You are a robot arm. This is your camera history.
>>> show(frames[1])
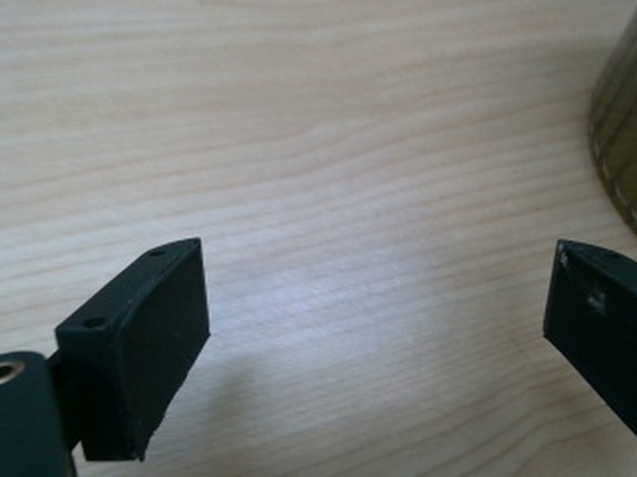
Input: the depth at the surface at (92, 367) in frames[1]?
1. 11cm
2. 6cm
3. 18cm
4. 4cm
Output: 2.
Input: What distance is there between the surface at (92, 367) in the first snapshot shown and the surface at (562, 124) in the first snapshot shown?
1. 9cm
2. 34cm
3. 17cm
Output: 3.
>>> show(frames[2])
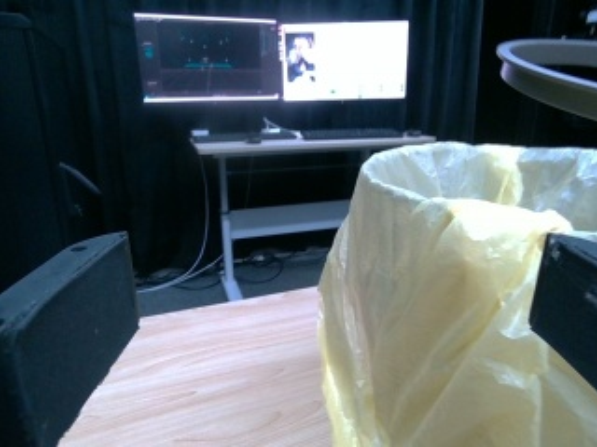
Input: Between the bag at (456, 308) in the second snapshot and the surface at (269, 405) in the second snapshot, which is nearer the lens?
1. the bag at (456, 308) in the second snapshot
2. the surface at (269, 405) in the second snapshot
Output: 1.
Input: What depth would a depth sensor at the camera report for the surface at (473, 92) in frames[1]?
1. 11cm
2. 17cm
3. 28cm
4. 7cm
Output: 2.
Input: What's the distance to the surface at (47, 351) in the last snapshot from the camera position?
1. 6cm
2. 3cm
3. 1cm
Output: 1.
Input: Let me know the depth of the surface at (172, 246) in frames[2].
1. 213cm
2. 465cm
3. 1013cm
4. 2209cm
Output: 1.
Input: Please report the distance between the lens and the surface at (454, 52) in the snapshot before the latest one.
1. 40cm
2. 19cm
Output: 2.
